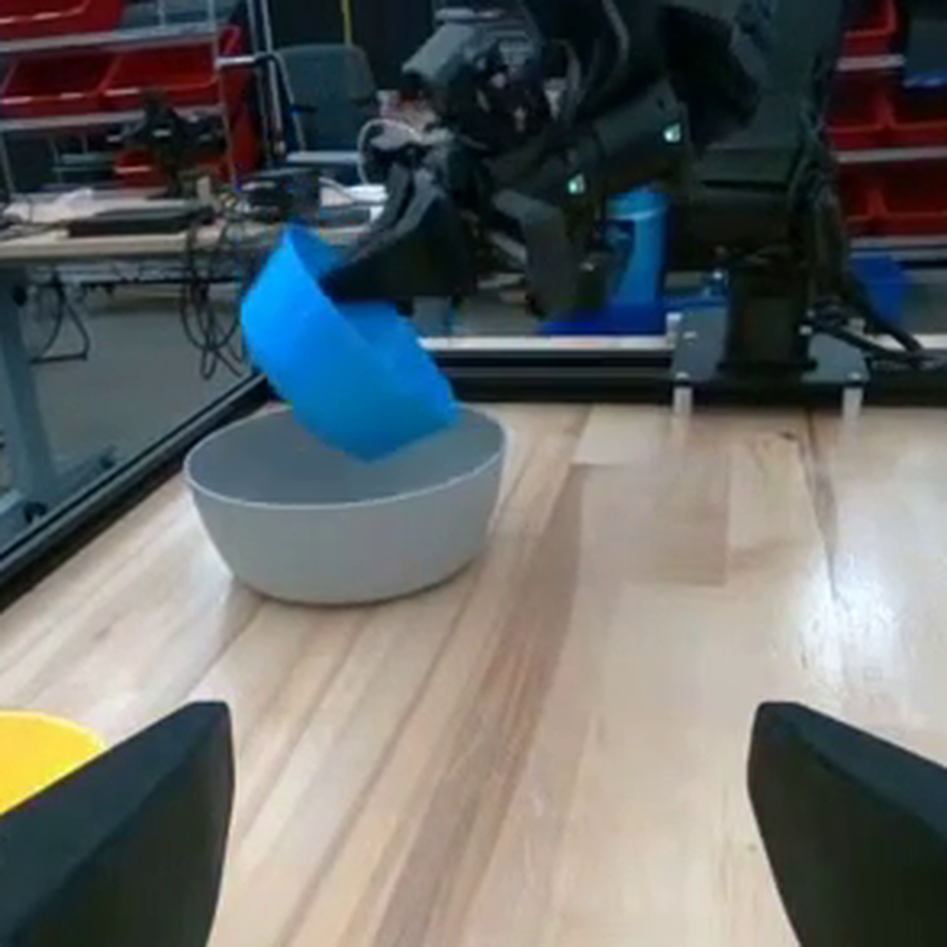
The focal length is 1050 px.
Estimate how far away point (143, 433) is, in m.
3.24
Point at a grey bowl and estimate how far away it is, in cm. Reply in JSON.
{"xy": [330, 516], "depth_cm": 45.7}
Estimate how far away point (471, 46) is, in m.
0.47
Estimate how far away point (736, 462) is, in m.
0.61
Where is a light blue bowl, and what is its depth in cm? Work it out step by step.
Pixel: (343, 336)
Edges: (257, 275), (421, 439)
Apparent size = sqrt((421 - 257)^2 + (439 - 275)^2) = 232 px
Physical size: about 10.6 cm
Distance = focal length * physical size / apparent size = 1050 * 10.6 / 232 = 48.0 cm
